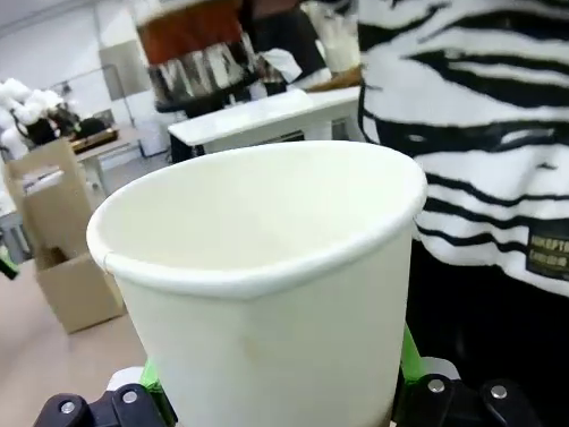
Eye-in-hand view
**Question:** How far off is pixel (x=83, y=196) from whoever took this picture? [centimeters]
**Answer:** 50.7 cm

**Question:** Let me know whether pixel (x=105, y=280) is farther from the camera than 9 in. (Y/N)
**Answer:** Y

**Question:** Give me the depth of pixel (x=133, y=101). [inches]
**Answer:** 232.7 in

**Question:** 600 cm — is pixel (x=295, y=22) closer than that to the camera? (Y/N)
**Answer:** Y

